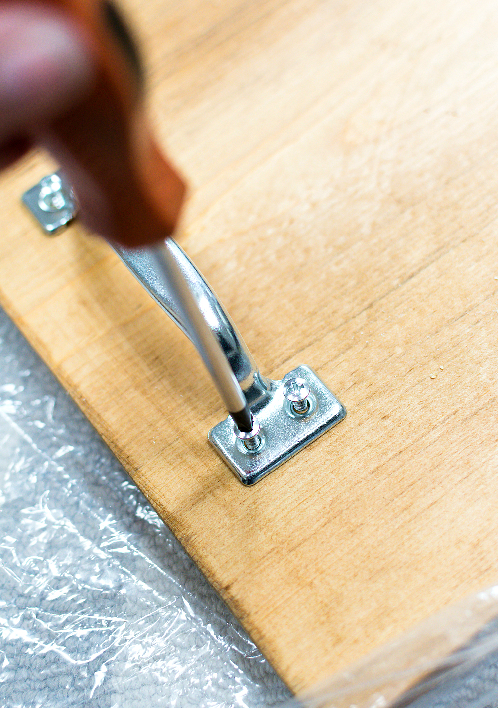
Input: How wide should I open the fingers to get around the metal screwdriver shaft at (204, 340) in millimeters? Tell me briefly.
Output: Around 5 millimeters across.
Input: Longest side of the silver mounting plate at (278, 428) — how long in millimeters? Tell me briefly.
Output: Approximately 39 millimeters.
Input: Which object has the greater depth, the metal bracket at (263, 395) or the metal screwdriver shaft at (204, 340)? Tell me briefly.
Output: The metal bracket, I'd say.
Input: Now find how far the metal bracket at (263, 395) is from the silver mounting plate at (278, 428). (Unit: millimeters) Answer in a sentence.
Output: That's roughly 11 millimeters.
Input: Quick one: is the metal bracket at (263, 395) under 70 millimeters wide?
Output: Yes
